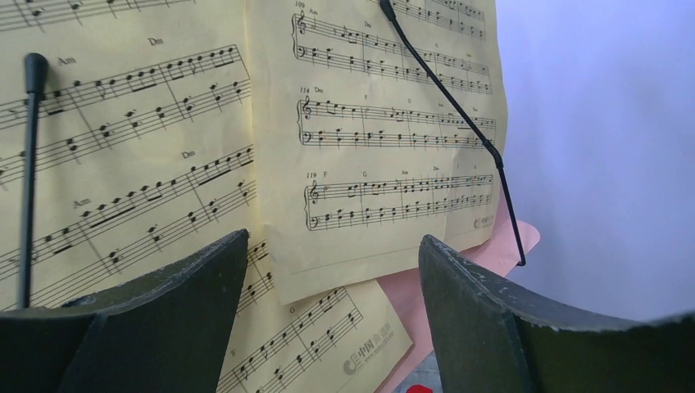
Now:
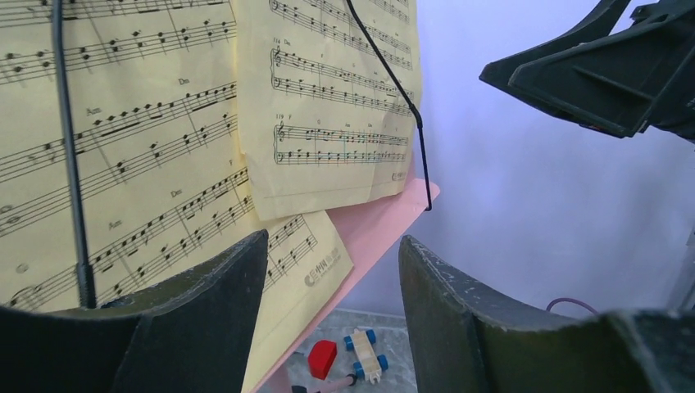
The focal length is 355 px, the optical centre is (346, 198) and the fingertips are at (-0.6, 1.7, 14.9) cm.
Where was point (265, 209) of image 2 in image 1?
[294, 286]
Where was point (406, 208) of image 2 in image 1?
[494, 262]
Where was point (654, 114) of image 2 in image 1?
out of view
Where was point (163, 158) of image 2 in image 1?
[164, 241]
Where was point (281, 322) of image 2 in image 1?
out of view
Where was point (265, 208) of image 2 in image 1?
[292, 285]
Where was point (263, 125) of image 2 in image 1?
[290, 188]
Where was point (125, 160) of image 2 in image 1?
[119, 248]
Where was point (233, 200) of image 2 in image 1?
[254, 276]
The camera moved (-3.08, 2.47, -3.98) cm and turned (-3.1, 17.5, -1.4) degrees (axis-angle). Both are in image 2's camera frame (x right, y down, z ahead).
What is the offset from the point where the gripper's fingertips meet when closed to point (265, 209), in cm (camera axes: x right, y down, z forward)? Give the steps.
Match in image 1: (294, 286)
Lens distortion: small
With the camera's turn undone = (294, 286) rotated by (3.1, -17.5, 1.4) degrees = (173, 271)
Disparity in x = 173 − 265 = -92 px
Pixels from centre = 173 − 346 = -173 px
Depth = (focal length × move right − pixels from centre × move ahead) / disparity = (355 × (-3.08) − (-173) × (-3.98)) / (-92) = (-1093.4 − 688.54) / (-92) = -1781.94 / (-92) = 19.4 cm
Right of the camera = (x − centre x) × depth / focal length = (265 − 346) × 19.4 / 355 = -4.4 cm
Down from the camera = (y − centre y) × depth / focal length = (209 − 198) × 19.4 / 355 = 0.6 cm
From the fingertips = (right, down, depth) − fingertips = (-4.4, 0.6, 19.4) − (-0.6, 1.7, 14.9) = (-3.8, -1.1, 4.5) cm
Would closing now pinch that exact spot? no
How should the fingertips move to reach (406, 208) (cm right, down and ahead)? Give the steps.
Match in image 1: (494, 262)
Lens distortion: small
With the camera's turn undone = (494, 262) rotated by (3.1, -17.5, 1.4) degrees = (376, 240)
Disparity in y = 240 − 208 = 32 px
Pixels from centre = 240 − 198 = 42 px
Depth = (focal length × move down − pixels from centre × move ahead) / disparity = (355 × 2.47 − 42 × (-3.98)) / 32 = (876.85 − (-167.16)) / 32 = 1044.01 / 32 = 32.6 cm
Right of the camera = (x − centre x) × depth / focal length = (406 − 346) × 32.6 / 355 = 5.5 cm
Down from the camera = (y − centre y) × depth / focal length = (208 − 198) × 32.6 / 355 = 0.9 cm
From the fingertips = (right, down, depth) − fingertips = (5.5, 0.9, 32.6) − (-0.6, 1.7, 14.9) = (6.1, -0.8, 17.7) cm
Would closing now pinch that exact spot? no
